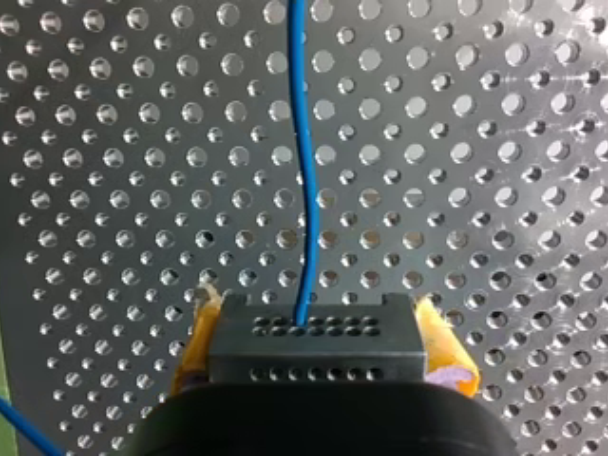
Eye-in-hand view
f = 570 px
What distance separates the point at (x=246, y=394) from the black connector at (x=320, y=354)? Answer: 2.5 cm
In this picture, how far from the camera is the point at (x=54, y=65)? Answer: 26.2 cm
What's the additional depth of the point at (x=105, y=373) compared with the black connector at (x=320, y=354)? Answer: 20.2 cm
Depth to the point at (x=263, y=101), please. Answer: 25.6 cm
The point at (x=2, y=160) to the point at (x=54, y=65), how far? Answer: 5.4 cm
